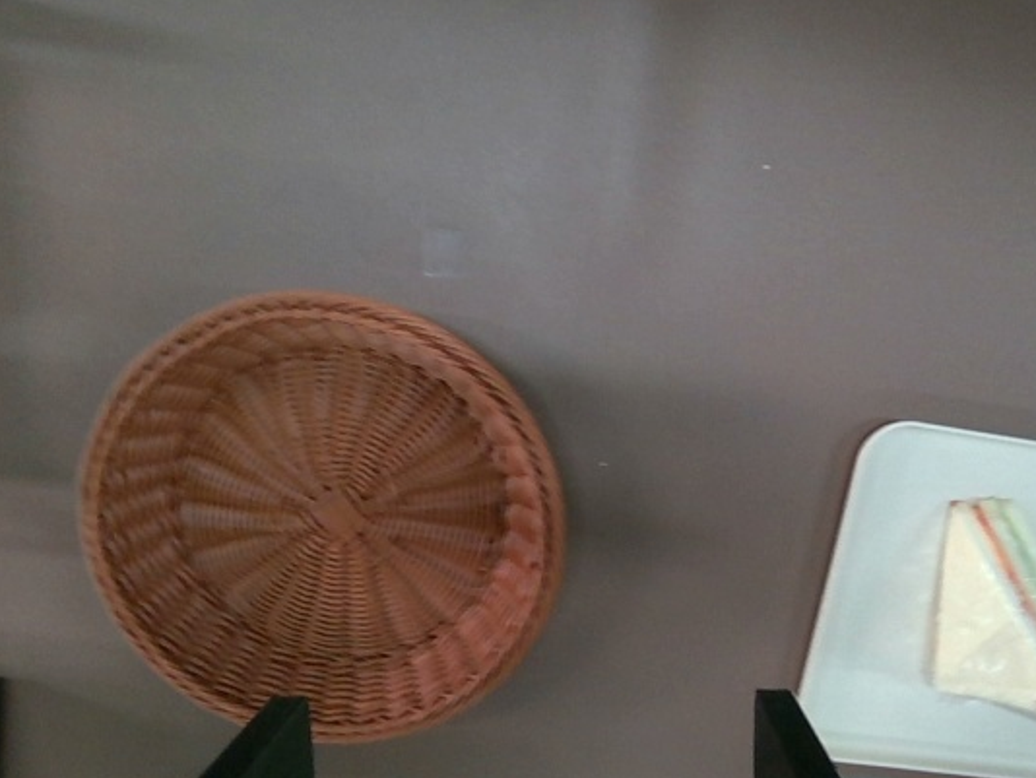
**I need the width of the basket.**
29.2 centimeters.

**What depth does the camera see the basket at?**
50.8 centimeters.

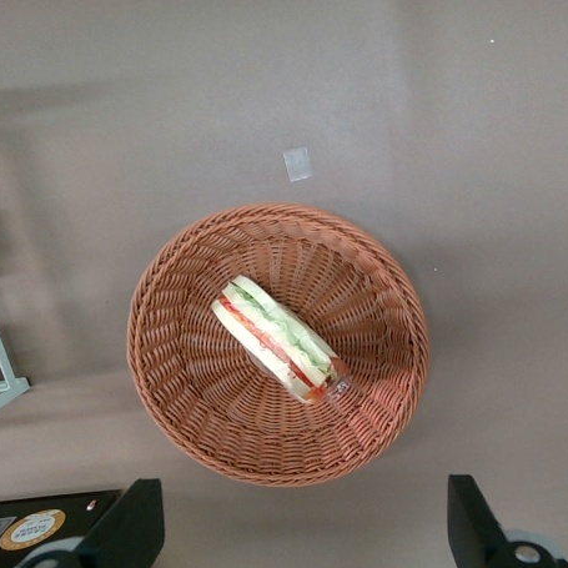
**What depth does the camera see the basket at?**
53.9 centimeters.

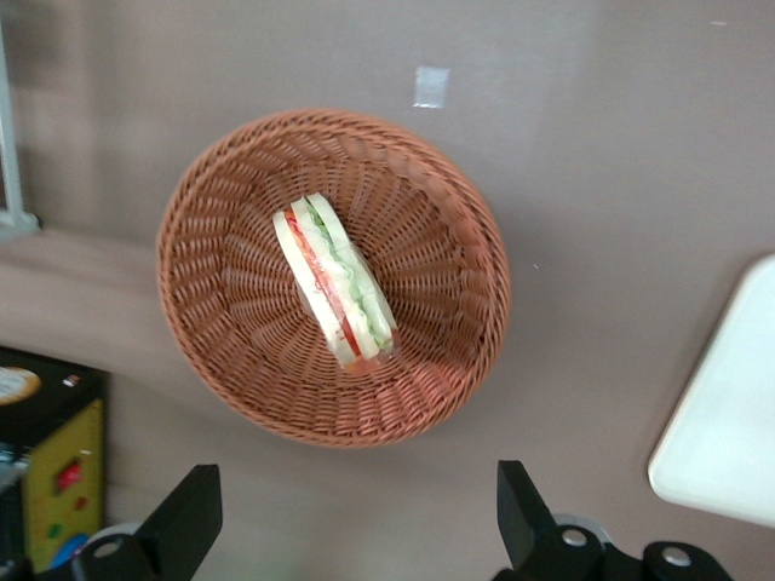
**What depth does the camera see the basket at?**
40.5 centimeters.

